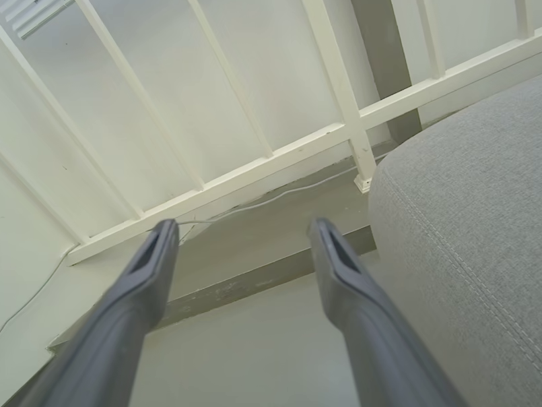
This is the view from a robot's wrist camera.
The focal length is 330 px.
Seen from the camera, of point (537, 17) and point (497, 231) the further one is point (537, 17).
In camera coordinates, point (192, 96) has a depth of ninety-four centimetres.
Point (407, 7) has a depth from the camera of eighty-four centimetres.
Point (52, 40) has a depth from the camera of eighty-one centimetres.
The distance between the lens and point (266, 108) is ninety-nine centimetres.
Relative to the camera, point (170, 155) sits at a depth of one hundred two centimetres.
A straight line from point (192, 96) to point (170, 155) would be twenty centimetres long.
